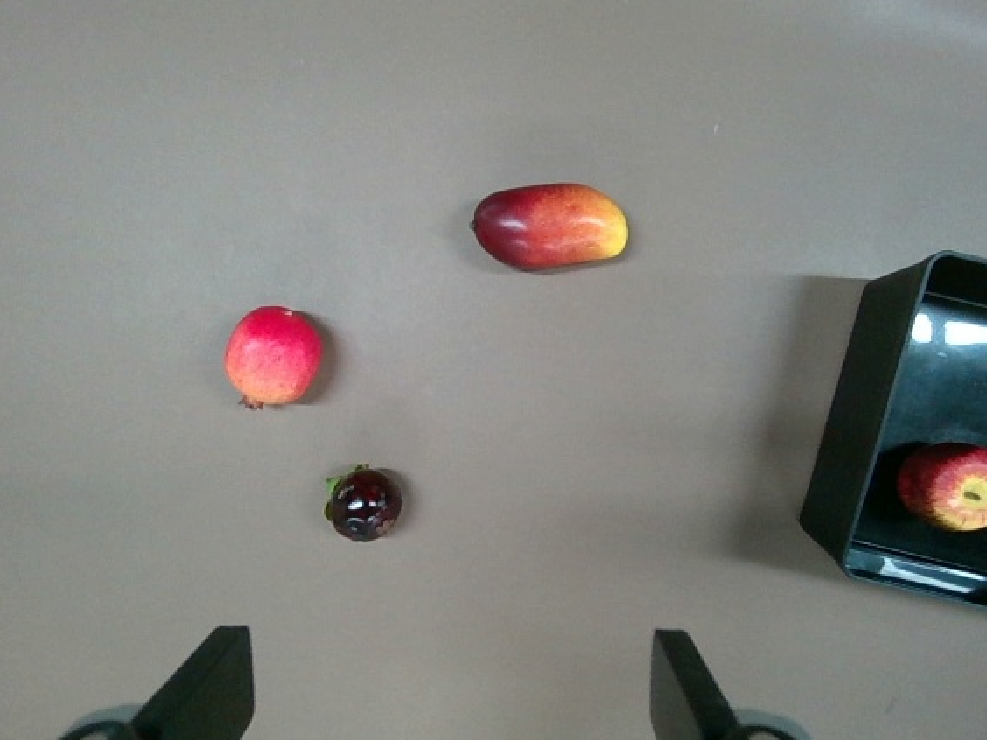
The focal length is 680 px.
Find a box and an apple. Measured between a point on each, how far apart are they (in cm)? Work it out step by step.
Box: pixel (945, 364), depth: about 57.1 cm
Apple: pixel (952, 483), depth: about 51.2 cm
Gap across the image: about 10.0 cm
Depth gap = 57.1 - 51.2 = 5.9 cm
Distance = sqrt(gap across the image^2 + depth gap^2) = sqrt(10.0^2 + 5.9^2) = 11.6 cm
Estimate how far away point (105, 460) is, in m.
0.610
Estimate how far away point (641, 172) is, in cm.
56.6
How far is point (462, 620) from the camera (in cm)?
61.1
